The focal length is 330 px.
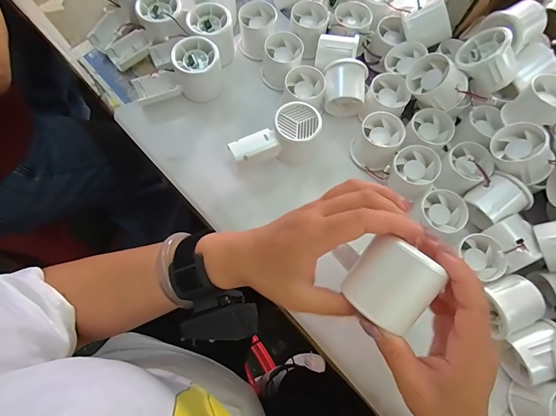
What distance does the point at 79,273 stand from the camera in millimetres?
312

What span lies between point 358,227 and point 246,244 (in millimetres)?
91

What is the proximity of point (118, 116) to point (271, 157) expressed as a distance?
212mm

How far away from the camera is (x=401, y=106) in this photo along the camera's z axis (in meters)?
0.416

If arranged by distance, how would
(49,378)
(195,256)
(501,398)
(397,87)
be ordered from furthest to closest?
(397,87), (501,398), (195,256), (49,378)

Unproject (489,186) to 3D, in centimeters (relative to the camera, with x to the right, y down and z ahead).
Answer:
(24.1, -2.4, 38.1)

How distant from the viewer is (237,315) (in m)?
0.284

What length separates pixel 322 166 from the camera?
433 mm

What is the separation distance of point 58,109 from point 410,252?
954 mm

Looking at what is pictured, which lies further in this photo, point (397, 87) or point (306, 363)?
point (306, 363)

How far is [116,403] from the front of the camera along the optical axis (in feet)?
0.747

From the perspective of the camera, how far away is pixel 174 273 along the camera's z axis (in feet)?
0.941

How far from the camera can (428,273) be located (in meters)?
0.230

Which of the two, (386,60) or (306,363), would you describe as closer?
(386,60)

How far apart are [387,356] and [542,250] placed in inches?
9.08

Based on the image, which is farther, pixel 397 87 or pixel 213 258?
pixel 397 87

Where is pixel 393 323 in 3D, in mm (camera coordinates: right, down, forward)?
(82, 82, 237)

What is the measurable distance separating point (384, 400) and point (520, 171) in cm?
28.2

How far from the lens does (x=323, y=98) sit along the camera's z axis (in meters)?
0.430

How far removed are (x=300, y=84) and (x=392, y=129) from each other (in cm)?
12.9

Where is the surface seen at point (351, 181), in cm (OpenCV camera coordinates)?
(5.8, -2.1, 26.2)

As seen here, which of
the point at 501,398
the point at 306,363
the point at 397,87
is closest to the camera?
the point at 501,398

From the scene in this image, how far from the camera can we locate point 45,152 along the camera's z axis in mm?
602
